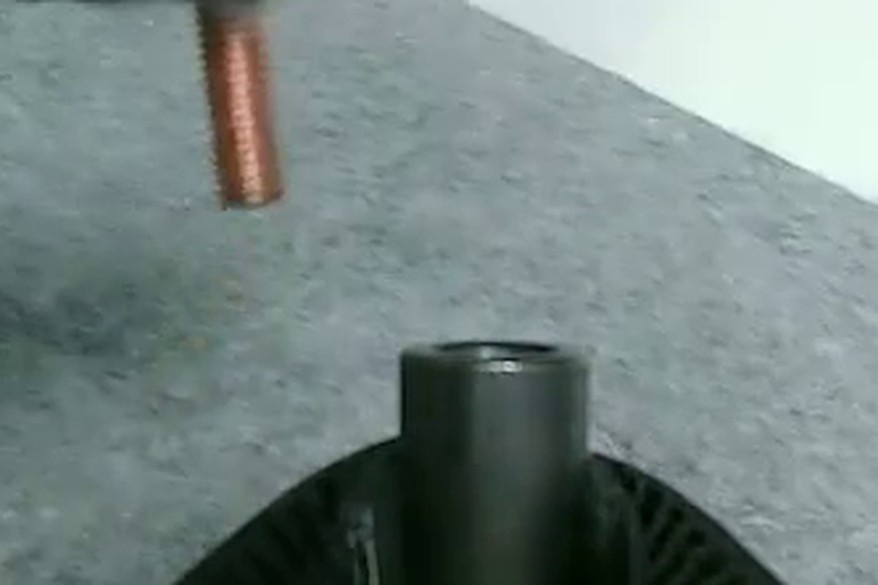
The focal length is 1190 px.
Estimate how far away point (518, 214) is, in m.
0.426
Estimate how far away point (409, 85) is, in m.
0.499
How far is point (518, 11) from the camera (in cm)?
57.8
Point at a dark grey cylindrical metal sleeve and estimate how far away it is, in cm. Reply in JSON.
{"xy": [497, 475], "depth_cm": 11.2}
